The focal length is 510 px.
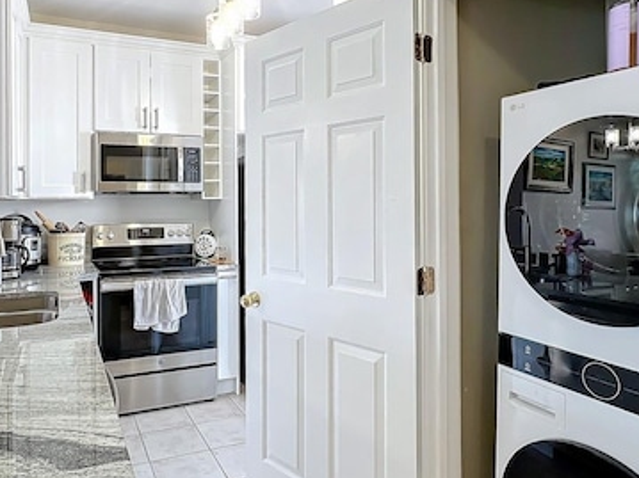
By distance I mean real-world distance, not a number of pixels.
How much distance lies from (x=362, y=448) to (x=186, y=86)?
2542mm

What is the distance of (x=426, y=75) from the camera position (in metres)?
1.56

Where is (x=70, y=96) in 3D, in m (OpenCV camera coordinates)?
(-1.54, -0.88, 2.94)

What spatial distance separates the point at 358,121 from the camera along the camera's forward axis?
1695mm

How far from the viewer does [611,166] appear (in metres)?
1.29

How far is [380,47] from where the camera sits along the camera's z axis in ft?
5.32

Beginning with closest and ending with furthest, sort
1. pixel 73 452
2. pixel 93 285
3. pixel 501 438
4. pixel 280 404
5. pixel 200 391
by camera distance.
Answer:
pixel 73 452, pixel 501 438, pixel 280 404, pixel 93 285, pixel 200 391

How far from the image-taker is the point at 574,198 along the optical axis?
1.38m

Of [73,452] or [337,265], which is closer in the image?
[73,452]

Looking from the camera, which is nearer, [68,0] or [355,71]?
[355,71]

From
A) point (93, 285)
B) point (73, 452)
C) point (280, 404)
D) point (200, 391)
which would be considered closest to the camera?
point (73, 452)

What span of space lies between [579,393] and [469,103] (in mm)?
901

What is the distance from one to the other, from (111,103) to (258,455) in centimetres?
225

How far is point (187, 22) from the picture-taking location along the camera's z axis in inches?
129

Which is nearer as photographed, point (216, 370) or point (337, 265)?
point (337, 265)

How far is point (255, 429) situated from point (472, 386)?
895 millimetres

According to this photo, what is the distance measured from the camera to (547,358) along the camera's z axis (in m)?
1.43

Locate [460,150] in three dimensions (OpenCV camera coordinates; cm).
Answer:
(44, -29, 172)

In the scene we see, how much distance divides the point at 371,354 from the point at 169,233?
2.17 m

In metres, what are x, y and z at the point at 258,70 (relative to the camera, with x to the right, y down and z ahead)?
(-0.25, -0.69, 2.01)

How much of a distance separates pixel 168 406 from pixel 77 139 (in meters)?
1.74

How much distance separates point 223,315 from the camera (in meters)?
3.31

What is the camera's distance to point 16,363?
1.27 m
